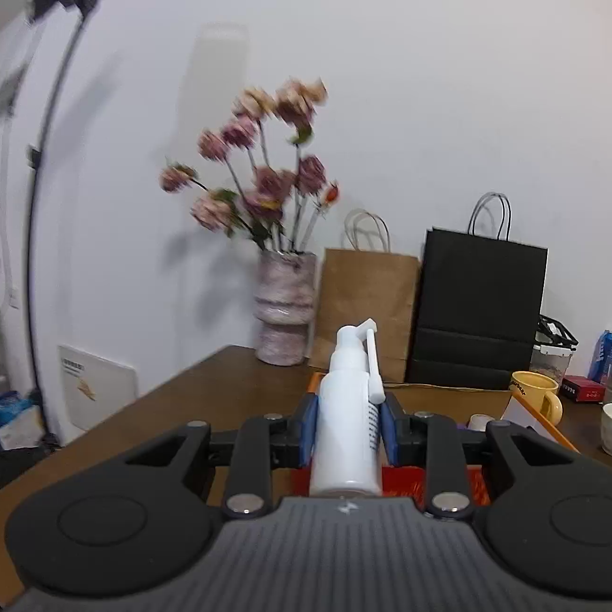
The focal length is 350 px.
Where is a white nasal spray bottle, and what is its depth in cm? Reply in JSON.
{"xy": [347, 438], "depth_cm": 11.8}
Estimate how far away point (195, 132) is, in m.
0.789
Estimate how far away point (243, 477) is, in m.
0.069
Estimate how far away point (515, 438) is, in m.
0.088
